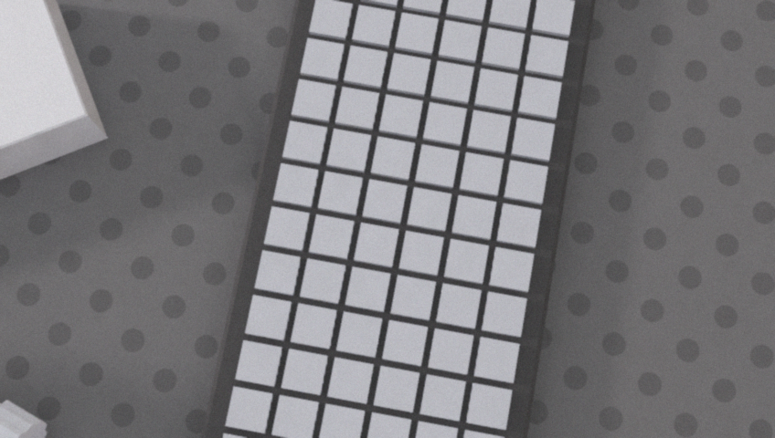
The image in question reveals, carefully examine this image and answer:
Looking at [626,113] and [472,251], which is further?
[626,113]

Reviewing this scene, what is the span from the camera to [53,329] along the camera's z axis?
47.6 cm

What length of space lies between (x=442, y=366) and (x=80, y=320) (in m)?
0.155

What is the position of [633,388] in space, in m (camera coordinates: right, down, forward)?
(0.103, 0.071, 0.471)

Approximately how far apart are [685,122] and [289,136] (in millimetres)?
175

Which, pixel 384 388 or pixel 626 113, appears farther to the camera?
pixel 626 113

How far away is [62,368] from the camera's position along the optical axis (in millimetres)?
472

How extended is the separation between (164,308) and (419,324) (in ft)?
0.360

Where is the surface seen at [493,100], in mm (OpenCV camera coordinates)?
(45, -51, 479)

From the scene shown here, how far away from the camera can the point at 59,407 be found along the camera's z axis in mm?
469

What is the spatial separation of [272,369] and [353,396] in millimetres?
35

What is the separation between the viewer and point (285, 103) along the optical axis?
0.482 m

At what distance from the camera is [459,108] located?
0.479 m

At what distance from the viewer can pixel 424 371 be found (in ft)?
1.504

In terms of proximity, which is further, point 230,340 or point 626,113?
point 626,113

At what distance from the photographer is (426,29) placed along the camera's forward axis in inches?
19.14

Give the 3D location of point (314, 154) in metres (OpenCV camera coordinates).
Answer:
(-0.031, -0.027, 0.474)

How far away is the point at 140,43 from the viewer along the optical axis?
503 millimetres

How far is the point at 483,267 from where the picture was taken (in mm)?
464

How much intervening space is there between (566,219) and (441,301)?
6.9 cm

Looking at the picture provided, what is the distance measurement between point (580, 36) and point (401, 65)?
0.260 feet
